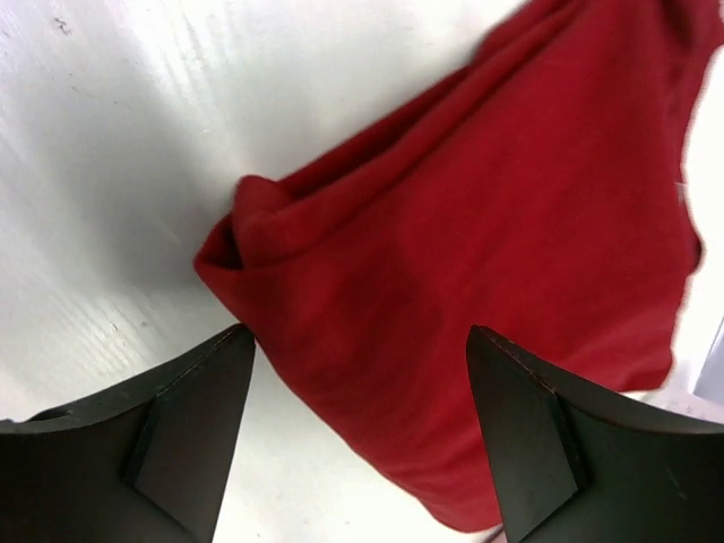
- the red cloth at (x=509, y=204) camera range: 177 mm
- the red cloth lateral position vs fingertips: 60 mm to the right
